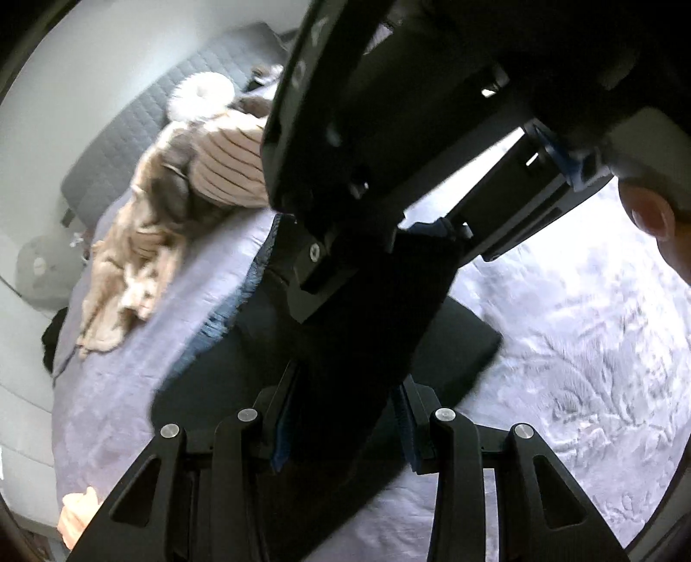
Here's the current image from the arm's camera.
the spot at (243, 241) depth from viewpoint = 36 centimeters
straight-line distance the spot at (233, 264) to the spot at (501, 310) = 32 centimeters
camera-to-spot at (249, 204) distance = 37 centimeters
